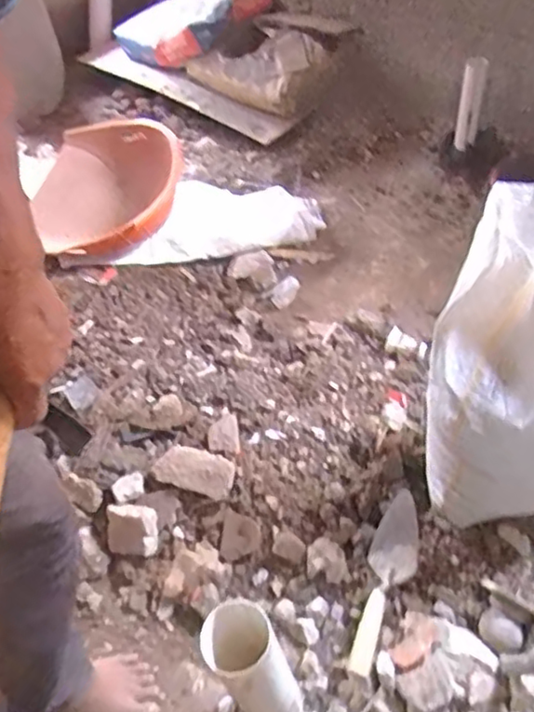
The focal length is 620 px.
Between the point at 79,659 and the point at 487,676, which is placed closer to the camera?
the point at 487,676

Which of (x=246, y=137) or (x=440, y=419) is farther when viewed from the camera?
(x=246, y=137)

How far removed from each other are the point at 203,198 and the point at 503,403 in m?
1.00

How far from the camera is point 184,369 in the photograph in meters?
1.33

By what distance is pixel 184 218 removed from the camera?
1.56m

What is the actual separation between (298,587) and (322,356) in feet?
1.51

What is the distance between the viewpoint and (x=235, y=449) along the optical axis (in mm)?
1221

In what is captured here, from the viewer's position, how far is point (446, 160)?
65.41 inches

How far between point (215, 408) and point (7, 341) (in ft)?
2.78

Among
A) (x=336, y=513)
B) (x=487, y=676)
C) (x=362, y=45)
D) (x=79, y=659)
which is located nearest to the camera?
(x=487, y=676)

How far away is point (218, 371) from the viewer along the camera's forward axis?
1.33m

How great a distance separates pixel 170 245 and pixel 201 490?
63.2cm

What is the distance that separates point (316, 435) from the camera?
1.24 metres

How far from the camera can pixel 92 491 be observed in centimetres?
119.1

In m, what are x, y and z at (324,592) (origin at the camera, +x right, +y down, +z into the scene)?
(0.098, 0.396, 1.091)

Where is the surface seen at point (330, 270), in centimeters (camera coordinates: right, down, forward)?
(16.4, -22.3, 158.4)

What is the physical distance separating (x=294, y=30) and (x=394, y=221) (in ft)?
2.04

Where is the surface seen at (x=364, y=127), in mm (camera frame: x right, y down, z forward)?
(286, -676, 1770)

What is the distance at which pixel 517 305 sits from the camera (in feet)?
3.05

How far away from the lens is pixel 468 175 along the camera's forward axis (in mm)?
1596

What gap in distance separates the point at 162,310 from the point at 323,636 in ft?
2.48

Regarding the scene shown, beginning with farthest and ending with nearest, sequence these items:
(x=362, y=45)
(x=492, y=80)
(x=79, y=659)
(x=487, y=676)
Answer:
(x=362, y=45) > (x=492, y=80) > (x=79, y=659) > (x=487, y=676)
